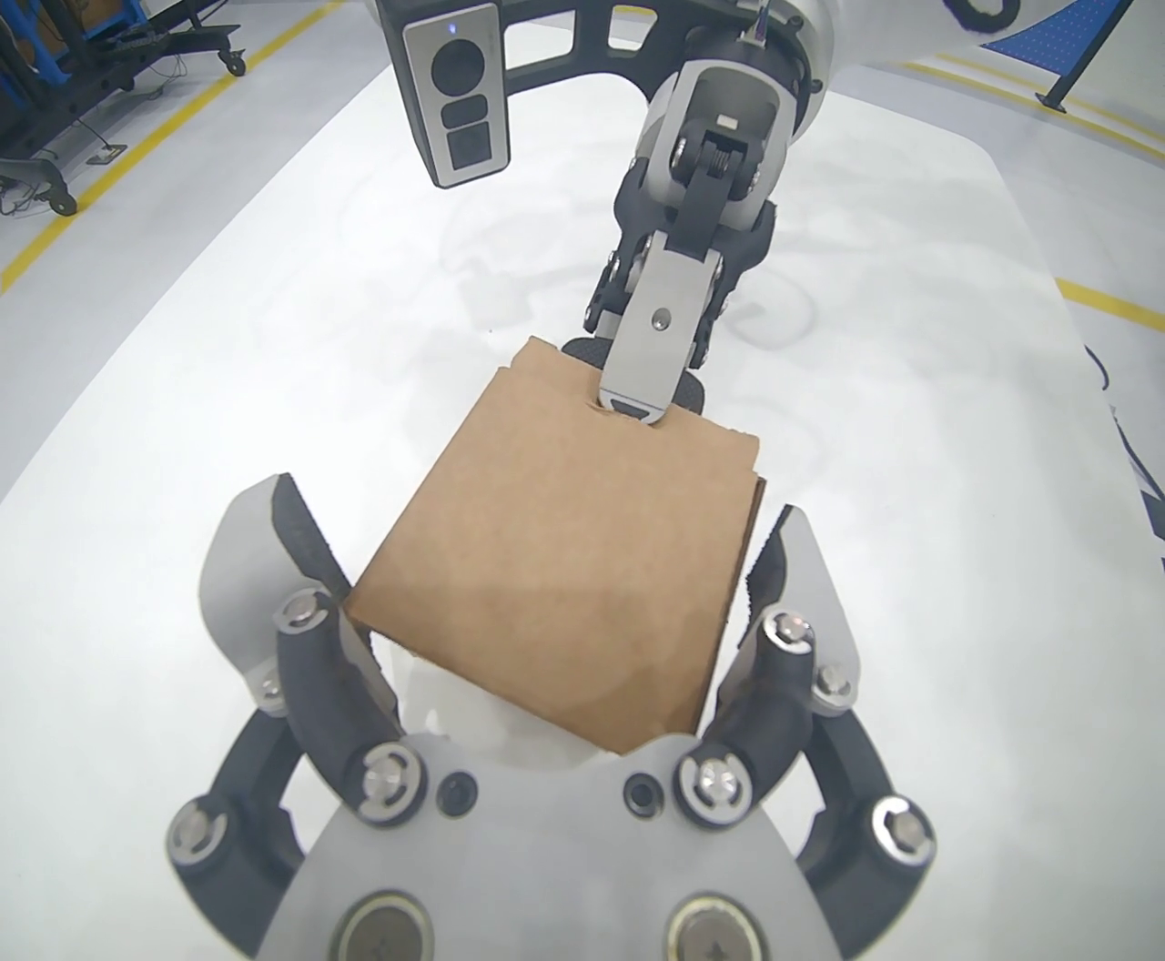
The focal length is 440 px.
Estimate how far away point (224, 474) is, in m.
0.192
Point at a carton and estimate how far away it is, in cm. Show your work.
Location: (582, 471)
Endpoints: (432, 469), (726, 616)
Apparent span = √((726 − 432)² + (616 − 469)²) = 329 px
True span ≈ 8.2 cm
Depth = focal length × true span / apparent span = 440 × 8.2 / 329 = 11.0 cm
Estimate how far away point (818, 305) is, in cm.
26.8
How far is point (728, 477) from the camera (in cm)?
11.8
